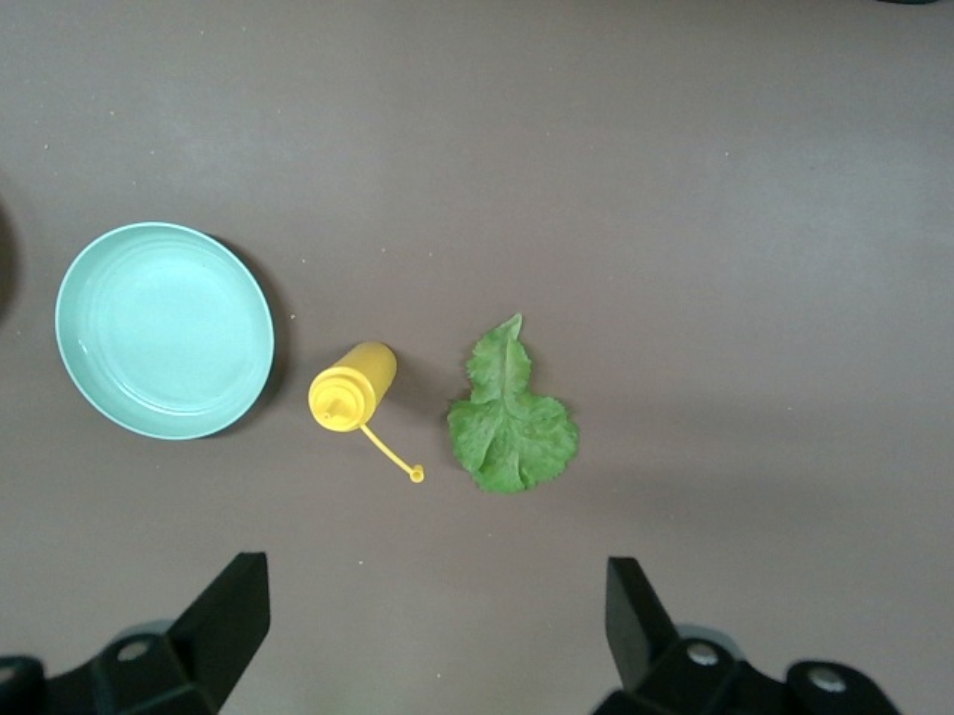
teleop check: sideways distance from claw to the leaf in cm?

right: 4.7

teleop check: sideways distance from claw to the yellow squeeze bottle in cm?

left: 7.9

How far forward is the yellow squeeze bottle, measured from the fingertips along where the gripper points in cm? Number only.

23.6

